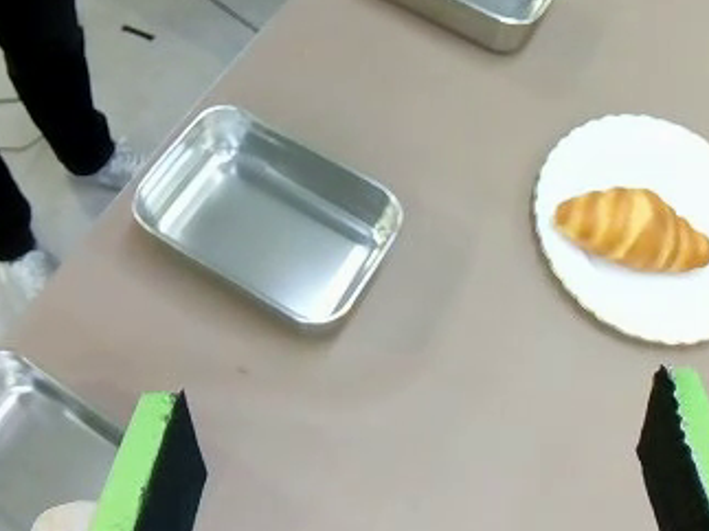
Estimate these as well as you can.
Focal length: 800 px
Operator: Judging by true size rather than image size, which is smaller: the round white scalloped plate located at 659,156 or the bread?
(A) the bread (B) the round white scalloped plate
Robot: A
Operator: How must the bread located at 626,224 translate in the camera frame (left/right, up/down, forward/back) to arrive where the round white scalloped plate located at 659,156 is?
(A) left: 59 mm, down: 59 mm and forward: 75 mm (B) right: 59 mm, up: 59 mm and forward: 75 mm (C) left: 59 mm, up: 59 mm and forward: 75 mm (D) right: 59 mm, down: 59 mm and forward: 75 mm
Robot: B
